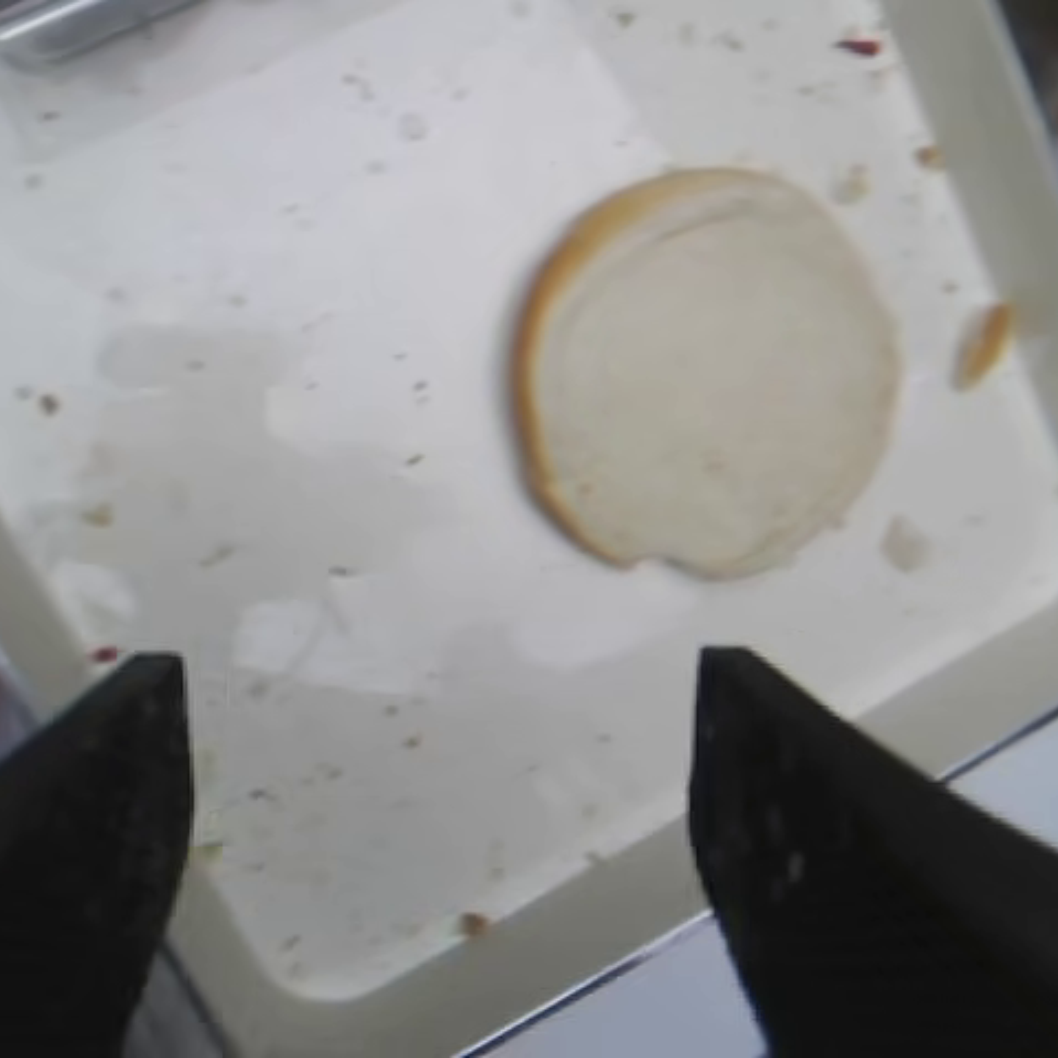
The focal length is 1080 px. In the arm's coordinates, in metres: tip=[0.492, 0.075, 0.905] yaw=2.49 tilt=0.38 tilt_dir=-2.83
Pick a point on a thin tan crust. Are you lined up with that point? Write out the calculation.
Thin tan crust: pixel (525, 408)
Spot straight below the gripper: (316, 568)
Error right in the image: about 0.046 m
Error up in the image: about 0.035 m
Image right, in the arm's axes = (cos(yaw), sin(yaw)) = (cos(2.49), sin(2.49)) = (-0.795, 0.606)
Image up, in the arm's axes = (-sin(yaw), cos(yaw)) = (-0.606, -0.795)
Move = error right * image right + error up * image up = 0.046 * (-0.795, 0.606) + 0.035 * (-0.606, -0.795) = (-0.058, 0.000) m
Target = tip + move = (0.492, 0.075) + (-0.058, 0.000) = (0.434, 0.075) m
Distance to move = sqrt((-0.058)^2 + 0.000^2) = 0.058 m
Lined up (within 0.02 m)? 0.058 >= 0.02, so no
